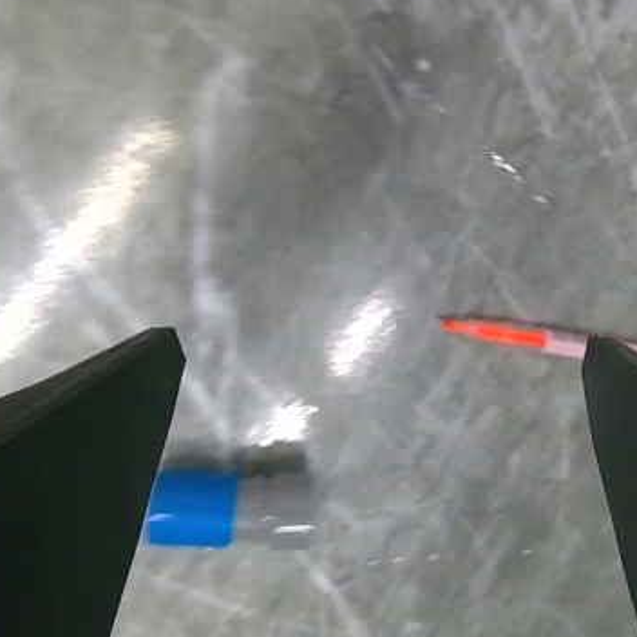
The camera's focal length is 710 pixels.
Determine the axial distance between the fingertips and the blue cap @ x=190, y=503. Use millimeters. No need to be exact. Reply in plain English.
=> The blue cap @ x=190, y=503 is 14 millimetres ahead.
If the hand keeps moving straight where it points, how far until the fingertips are level with the marker @ x=545, y=341 (millimeters)? No need to be exact. Reply in plain English.
=> The marker @ x=545, y=341 is 84 millimetres ahead.
